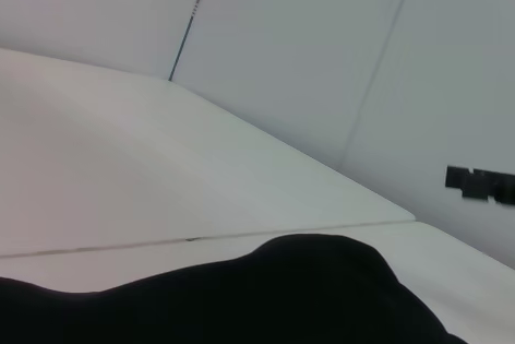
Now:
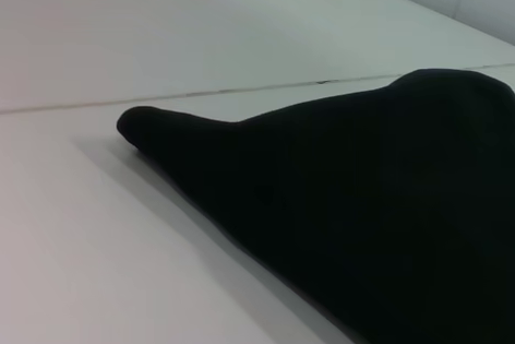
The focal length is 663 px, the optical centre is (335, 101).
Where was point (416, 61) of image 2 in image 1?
[293, 217]
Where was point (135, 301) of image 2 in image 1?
out of view
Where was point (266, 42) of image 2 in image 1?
[140, 190]
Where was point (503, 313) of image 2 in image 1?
out of view
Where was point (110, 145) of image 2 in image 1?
out of view
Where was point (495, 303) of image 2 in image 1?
out of view
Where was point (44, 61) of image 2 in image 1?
out of view
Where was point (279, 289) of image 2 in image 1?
out of view
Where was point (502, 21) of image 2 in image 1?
[383, 176]
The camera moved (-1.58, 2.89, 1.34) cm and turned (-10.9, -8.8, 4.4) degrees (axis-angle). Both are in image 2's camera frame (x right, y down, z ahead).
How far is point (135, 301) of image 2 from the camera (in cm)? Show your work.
Match in image 1: out of view, so can't triangulate
Depth ~ 26.3 cm
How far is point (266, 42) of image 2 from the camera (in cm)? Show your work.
Match in image 1: (140, 190)
Lens distortion: small
Without the rotation = (140, 190) rotated by (10.9, 8.8, -4.4) degrees = (250, 73)
Shift in y = 73 - 42 = 31 px
Pixels from centre = 73 - 101 = -28 px
Depth = (focal length * move down - pixels from centre * move ahead) / shift = (663 * 2.89 - (-28) * 1.34) / 31 = (1916.07 - (-37.52)) / 31 = 1953.59 / 31 = 63.0 cm
